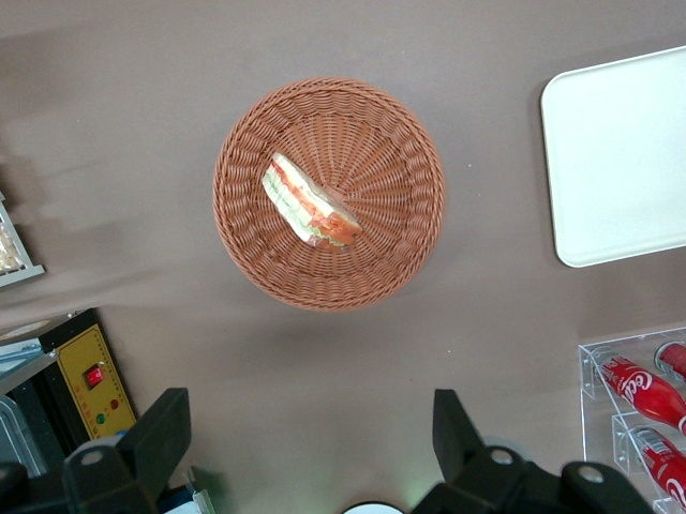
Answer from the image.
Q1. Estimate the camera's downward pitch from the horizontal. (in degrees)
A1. Around 78°.

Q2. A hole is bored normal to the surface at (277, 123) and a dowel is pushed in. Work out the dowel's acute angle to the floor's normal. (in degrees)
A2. Around 49°.

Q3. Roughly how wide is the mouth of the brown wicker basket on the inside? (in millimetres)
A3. Around 275 millimetres.

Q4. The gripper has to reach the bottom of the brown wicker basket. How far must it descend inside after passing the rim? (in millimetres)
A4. Around 45 millimetres.

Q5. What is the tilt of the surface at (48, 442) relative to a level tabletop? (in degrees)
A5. Around 9°.

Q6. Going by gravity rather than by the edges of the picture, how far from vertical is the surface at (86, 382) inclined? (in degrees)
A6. Around 1°.

